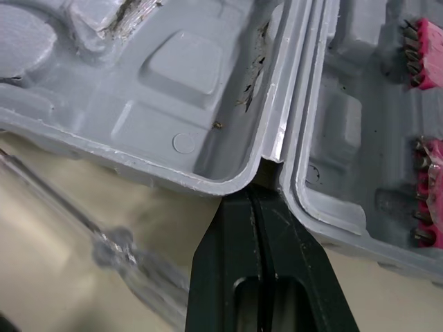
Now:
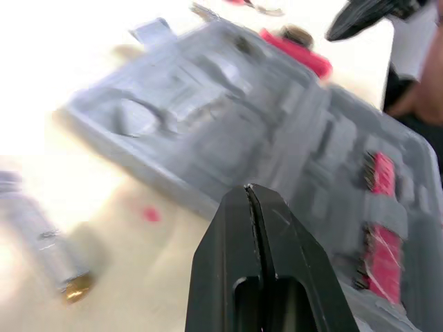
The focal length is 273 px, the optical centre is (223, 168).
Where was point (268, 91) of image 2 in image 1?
out of view
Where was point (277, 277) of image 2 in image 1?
on the gripper
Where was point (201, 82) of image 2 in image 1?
out of view
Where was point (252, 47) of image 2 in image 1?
out of view
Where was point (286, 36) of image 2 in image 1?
out of view
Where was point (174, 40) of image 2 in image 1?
out of view
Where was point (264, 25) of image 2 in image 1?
out of view
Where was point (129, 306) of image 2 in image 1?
out of view
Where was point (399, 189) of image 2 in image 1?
out of view
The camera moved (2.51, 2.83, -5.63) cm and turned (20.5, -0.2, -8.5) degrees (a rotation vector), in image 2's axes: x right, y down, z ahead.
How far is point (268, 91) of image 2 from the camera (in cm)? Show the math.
In image 1: out of view, so can't triangulate
Estimated depth ≈ 24.2 cm
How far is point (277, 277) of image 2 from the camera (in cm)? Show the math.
In image 1: it moves with the camera, so can't triangulate
Estimated depth ≈ 5.6 cm
